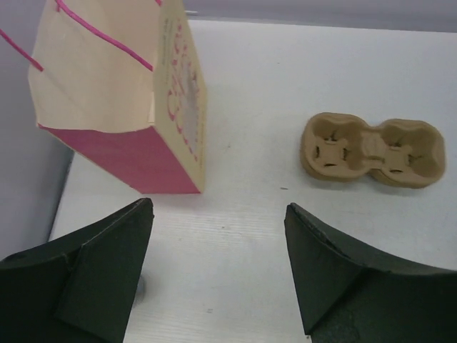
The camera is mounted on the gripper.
### How far from the tips of my gripper is the brown pulp tray at column 400, row 151?
0.445 m

### How far does the TCP still need to travel forward to reach the level of the paper bag at column 127, row 107?
0.292 m

### What lateral offset do the fingertips have to make up to be aligned with the paper bag at column 127, row 107?
left: 0.163 m

